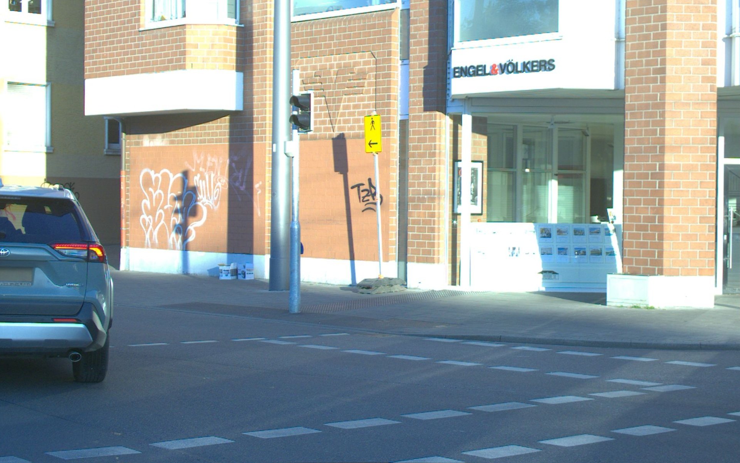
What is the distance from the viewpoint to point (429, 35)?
73.6 feet

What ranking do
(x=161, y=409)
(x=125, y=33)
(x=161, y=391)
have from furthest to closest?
(x=125, y=33), (x=161, y=391), (x=161, y=409)

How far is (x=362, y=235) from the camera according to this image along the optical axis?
23.7m

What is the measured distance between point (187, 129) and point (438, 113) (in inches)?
276

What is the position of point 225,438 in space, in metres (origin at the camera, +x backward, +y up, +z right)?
(-8.47, -1.32, -0.92)

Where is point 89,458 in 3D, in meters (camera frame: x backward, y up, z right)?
(-7.75, -1.32, -1.64)

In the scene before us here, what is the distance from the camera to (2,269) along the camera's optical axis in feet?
32.2

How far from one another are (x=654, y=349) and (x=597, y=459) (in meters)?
7.37

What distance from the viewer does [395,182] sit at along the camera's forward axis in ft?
75.5

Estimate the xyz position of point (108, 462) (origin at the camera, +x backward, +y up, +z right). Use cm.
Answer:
(-766, -133, -152)

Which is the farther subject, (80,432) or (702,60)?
(702,60)

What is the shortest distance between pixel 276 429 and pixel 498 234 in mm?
13676

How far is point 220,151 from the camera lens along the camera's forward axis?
2651 centimetres

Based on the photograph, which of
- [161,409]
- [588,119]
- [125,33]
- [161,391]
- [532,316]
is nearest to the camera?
[161,409]

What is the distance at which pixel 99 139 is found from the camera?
36.5 meters

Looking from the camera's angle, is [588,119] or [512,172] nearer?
[588,119]

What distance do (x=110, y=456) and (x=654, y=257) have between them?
42.3 feet

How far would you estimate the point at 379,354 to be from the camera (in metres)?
14.0

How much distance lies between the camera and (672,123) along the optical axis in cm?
1907

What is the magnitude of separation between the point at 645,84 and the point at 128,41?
39.2 ft

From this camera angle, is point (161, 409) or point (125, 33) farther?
point (125, 33)

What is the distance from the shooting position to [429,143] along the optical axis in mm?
22455

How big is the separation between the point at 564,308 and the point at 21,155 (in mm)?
20204
